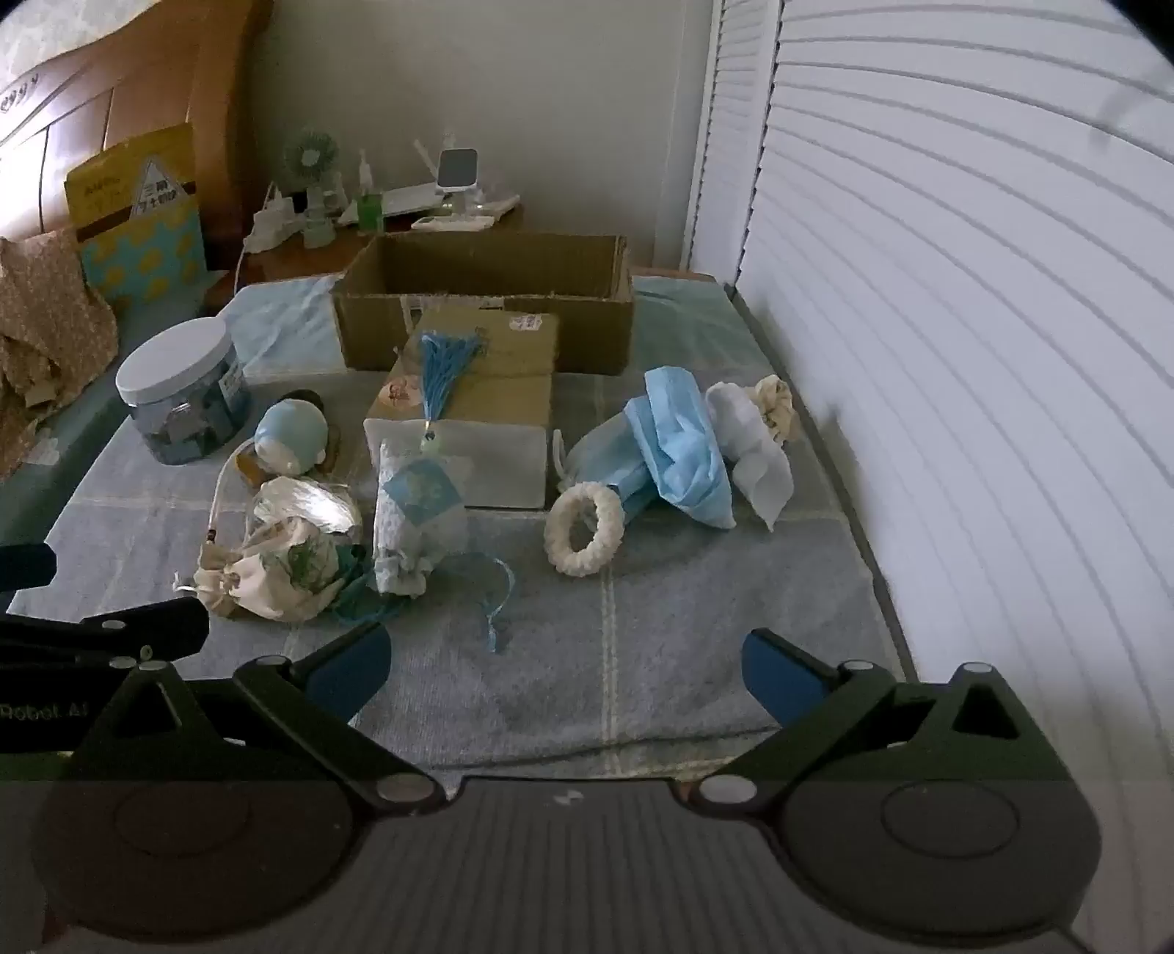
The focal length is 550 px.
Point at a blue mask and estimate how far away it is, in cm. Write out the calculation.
Position in the image: (670, 422)
Edge pixels: (649, 370), (711, 526)
Apparent size = sqrt((711 - 649)^2 + (526 - 370)^2) = 168 px
Actual size: about 9.2 cm
Depth = focal length * actual size / apparent size = 550 * 9.2 / 168 = 30.1 cm
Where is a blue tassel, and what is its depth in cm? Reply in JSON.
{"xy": [446, 356], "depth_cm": 29.3}
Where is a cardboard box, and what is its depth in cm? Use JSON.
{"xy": [577, 279], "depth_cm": 47.1}
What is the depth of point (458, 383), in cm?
28.3
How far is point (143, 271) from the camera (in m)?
0.661
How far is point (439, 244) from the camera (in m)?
0.451
